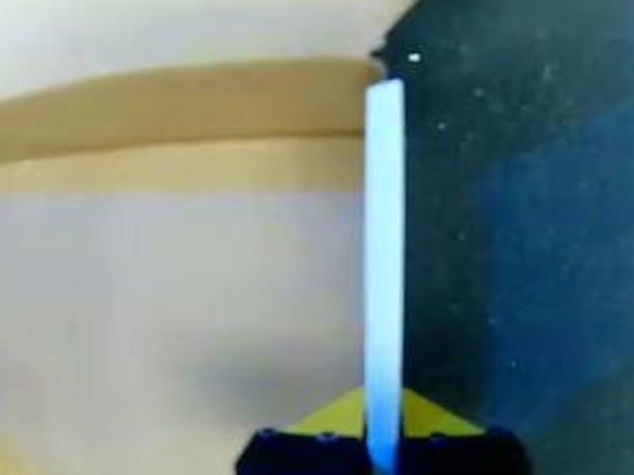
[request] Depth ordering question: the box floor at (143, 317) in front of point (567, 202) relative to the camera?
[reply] no
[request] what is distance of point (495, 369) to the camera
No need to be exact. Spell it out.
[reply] ten centimetres
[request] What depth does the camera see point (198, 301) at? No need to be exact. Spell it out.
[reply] twelve centimetres
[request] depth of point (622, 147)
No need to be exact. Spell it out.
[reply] nine centimetres
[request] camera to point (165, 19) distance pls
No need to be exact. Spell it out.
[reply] eleven centimetres
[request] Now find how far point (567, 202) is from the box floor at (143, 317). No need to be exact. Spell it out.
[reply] twelve centimetres
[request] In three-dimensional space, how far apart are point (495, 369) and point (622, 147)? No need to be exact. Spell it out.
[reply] seven centimetres
